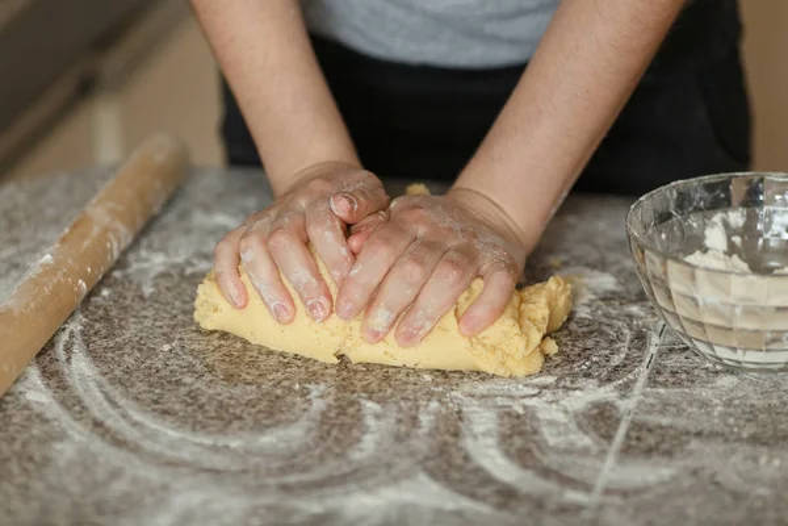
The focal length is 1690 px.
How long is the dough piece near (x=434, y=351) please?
22.5 cm
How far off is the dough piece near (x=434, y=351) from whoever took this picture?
103.4 cm
